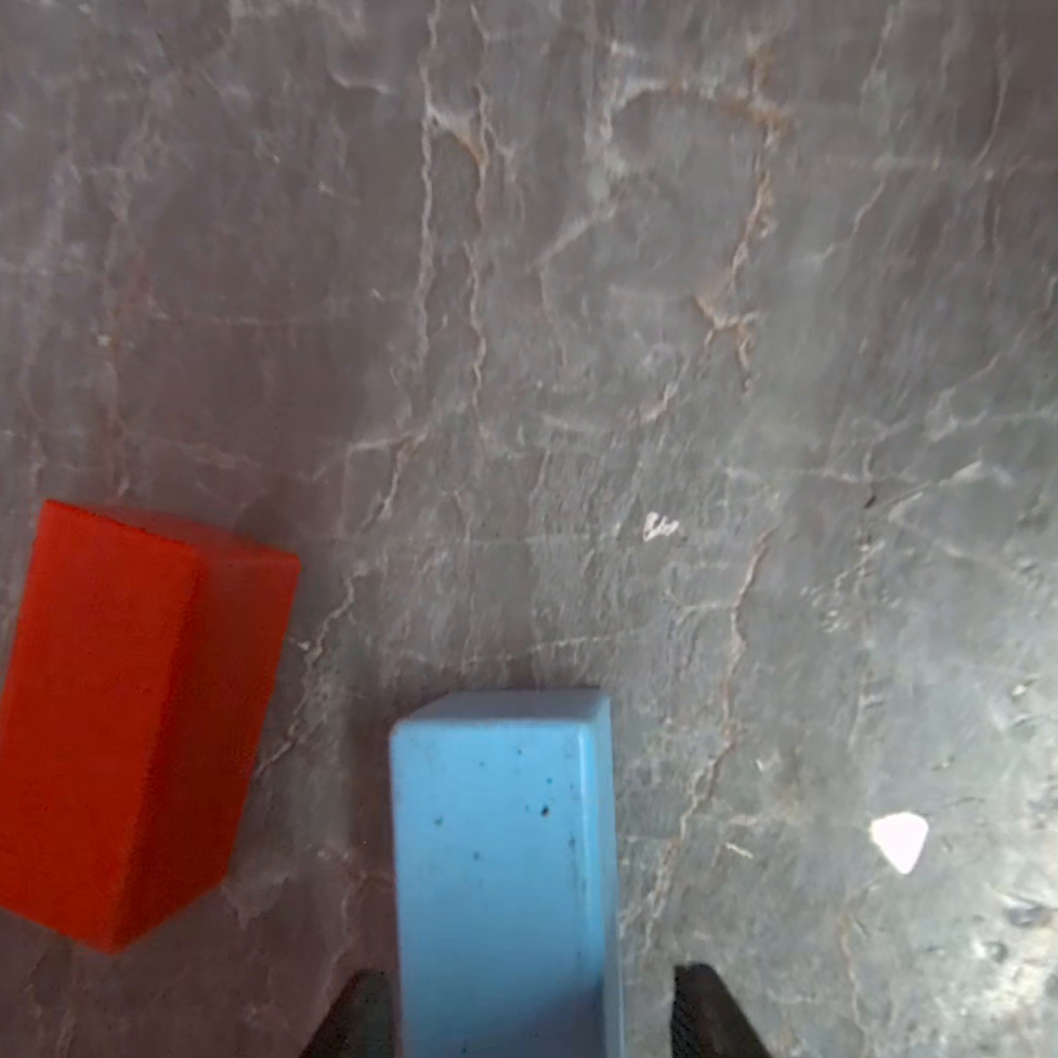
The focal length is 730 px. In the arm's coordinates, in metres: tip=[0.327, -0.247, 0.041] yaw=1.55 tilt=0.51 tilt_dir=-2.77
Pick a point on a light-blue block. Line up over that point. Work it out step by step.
Light-blue block: at (503, 904)
Spot straight below the gripper: (538, 991)
Gap right in the image ~ -0.005 m
Gap up in the image ~ 0.011 m
Image right, in the arm's axes = (cos(yaw), sin(yaw)) = (cos(1.55), sin(1.55)) = (0.021, 1.000)
Image up, in the arm's axes = (-sin(yaw), cos(yaw)) = (-1.000, 0.021)
Move = gap right * image right + gap up * image up = -0.005 * (0.021, 1.000) + 0.011 * (-1.000, 0.021) = (-0.011, -0.005) m
Goal = tip + move = (0.327, -0.247) + (-0.011, -0.005) = (0.316, -0.252) m
Length of the move = sqrt((-0.011)**2 + (-0.005)**2) = 0.012 m
Lined up before the move (within 0.02 m)? 0.012 < 0.02, so yes
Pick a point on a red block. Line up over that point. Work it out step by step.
Red block: at (123, 722)
Spot straight below the gripper: (538, 991)
Gap right in the image ~ -0.062 m
Gap up in the image ~ 0.033 m
Image right, in the arm's axes = (cos(yaw), sin(yaw)) = (cos(1.55), sin(1.55)) = (0.021, 1.000)
Image up, in the arm's axes = (-sin(yaw), cos(yaw)) = (-1.000, 0.021)
Move = gap right * image right + gap up * image up = -0.062 * (0.021, 1.000) + 0.033 * (-1.000, 0.021) = (-0.034, -0.061) m
Goal = tip + move = (0.327, -0.247) + (-0.034, -0.061) = (0.293, -0.308) m
Length of the move = sqrt((-0.034)**2 + (-0.061)**2) = 0.070 m
Lined up before the move (within 0.02 m)? 0.070 >= 0.02, so no
